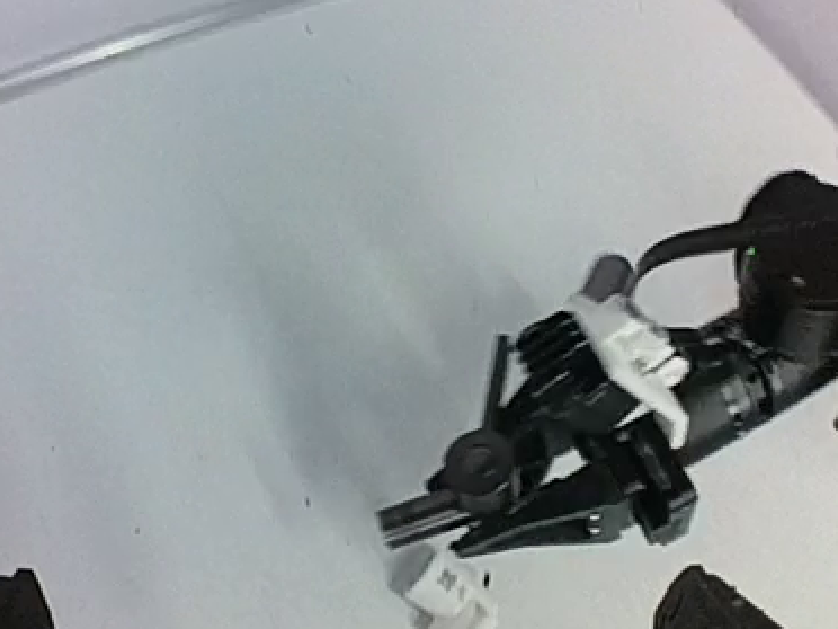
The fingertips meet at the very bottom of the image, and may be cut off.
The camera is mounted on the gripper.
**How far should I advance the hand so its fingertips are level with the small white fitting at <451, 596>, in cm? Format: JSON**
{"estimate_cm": 21.6}

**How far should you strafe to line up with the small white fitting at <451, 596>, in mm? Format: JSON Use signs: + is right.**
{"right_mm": 49}

